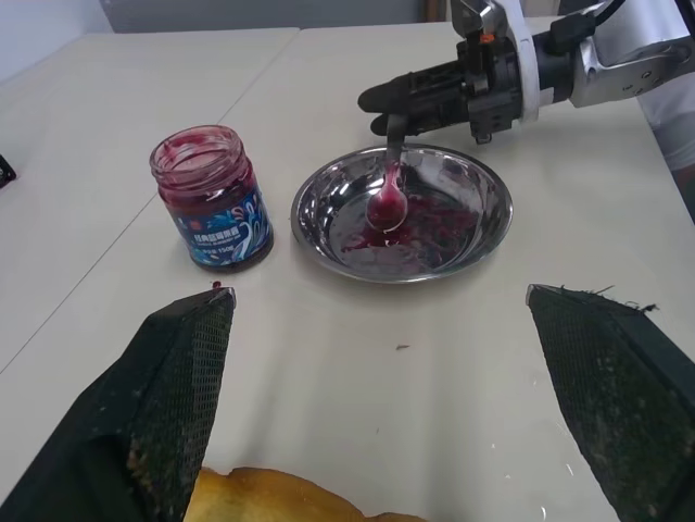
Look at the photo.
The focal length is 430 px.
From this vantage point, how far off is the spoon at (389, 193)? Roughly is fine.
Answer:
Close to 30 centimetres.
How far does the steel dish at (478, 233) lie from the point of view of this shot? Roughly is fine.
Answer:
The camera is 27 centimetres from the steel dish at (478, 233).
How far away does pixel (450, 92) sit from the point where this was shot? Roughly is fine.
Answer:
Maybe 30 centimetres.
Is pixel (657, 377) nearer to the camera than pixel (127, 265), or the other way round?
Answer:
Pixel (657, 377) is nearer.
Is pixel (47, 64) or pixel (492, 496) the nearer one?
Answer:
I'd say pixel (492, 496).
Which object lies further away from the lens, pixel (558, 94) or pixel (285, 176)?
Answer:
I think pixel (285, 176).
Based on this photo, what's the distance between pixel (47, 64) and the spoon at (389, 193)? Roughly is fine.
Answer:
65 centimetres
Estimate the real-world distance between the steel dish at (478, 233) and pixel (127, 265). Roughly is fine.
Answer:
Best guess: 24 centimetres.
